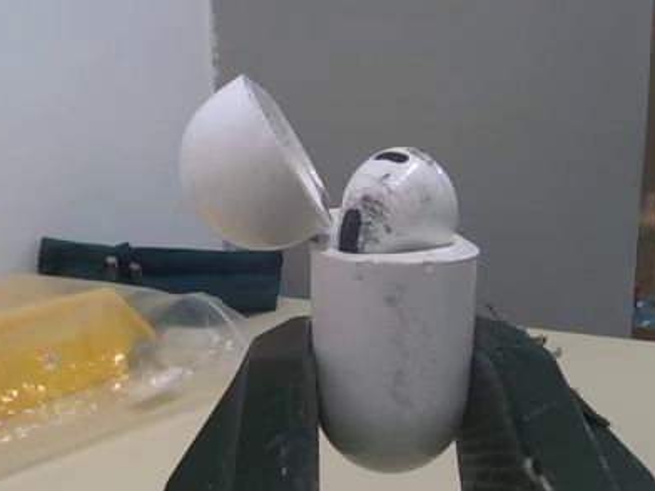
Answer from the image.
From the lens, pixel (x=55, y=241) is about 69.0 centimeters away.
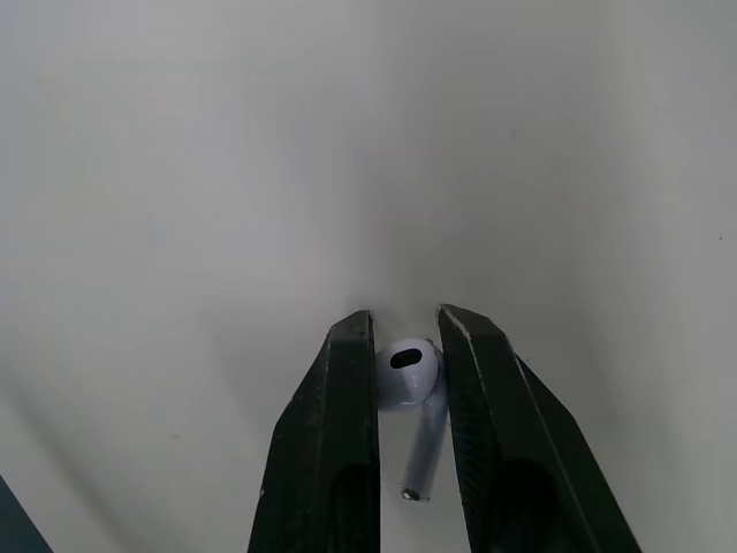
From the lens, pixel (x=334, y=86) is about 9.7 centimeters away.
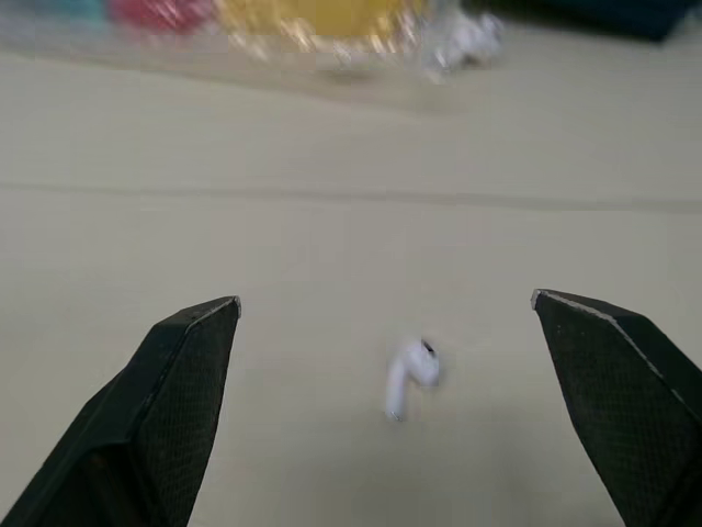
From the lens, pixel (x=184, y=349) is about 7.1 centimeters away.
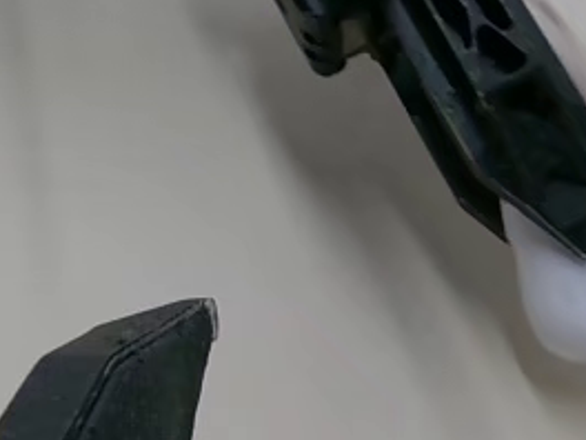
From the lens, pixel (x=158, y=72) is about 29.3 centimeters away.
